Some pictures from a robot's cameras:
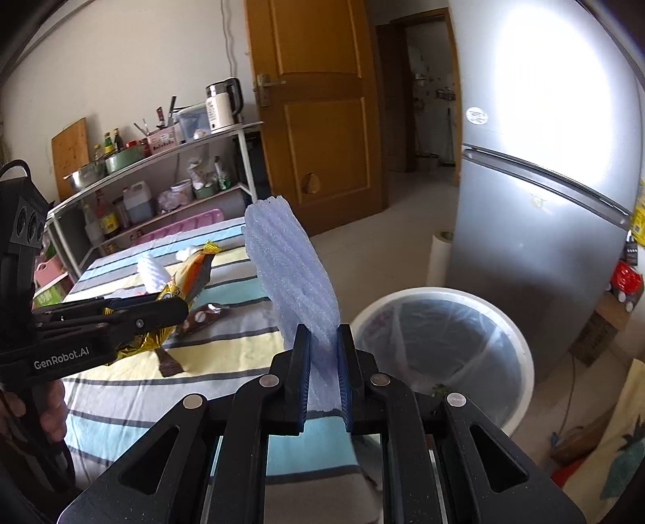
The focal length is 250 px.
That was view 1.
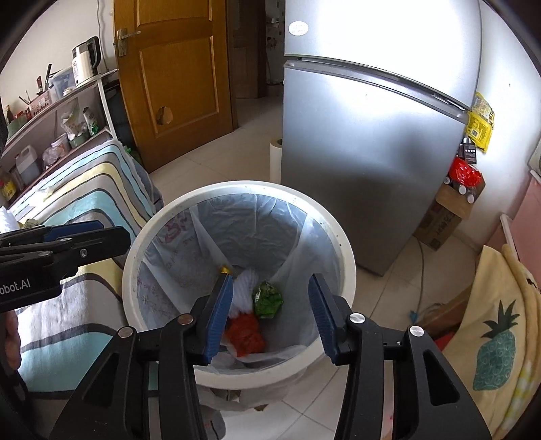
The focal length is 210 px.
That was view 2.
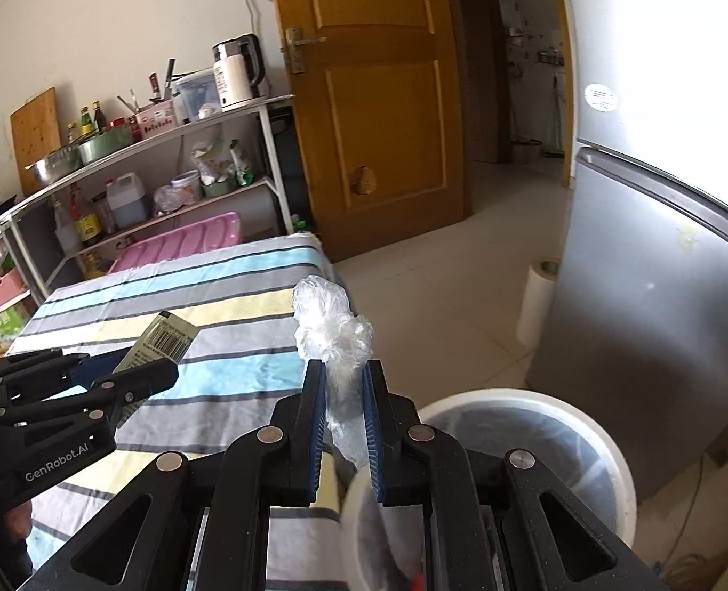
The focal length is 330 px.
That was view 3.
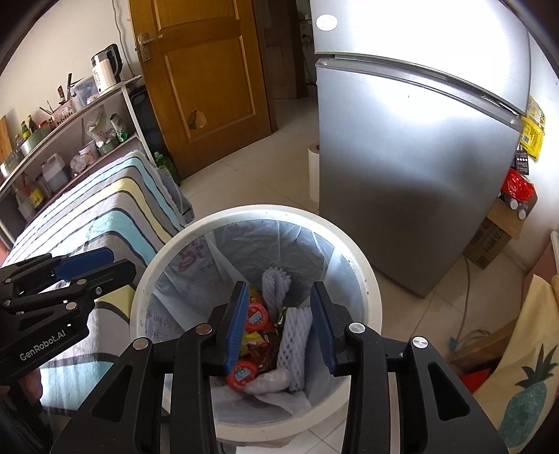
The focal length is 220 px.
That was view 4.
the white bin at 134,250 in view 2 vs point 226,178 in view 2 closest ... The white bin at 134,250 in view 2
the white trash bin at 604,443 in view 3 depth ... 0.21m
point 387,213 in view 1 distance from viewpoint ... 1.67m
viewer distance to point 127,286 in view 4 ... 0.20m
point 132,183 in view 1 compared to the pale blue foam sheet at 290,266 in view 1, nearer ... The pale blue foam sheet at 290,266 in view 1
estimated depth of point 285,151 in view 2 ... 0.63m
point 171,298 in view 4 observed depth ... 0.23m
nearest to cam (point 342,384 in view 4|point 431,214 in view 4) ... Point 342,384 in view 4
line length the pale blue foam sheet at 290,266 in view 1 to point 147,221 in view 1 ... 1.39m
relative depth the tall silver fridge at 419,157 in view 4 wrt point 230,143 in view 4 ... -0.99m
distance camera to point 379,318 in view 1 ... 0.33m
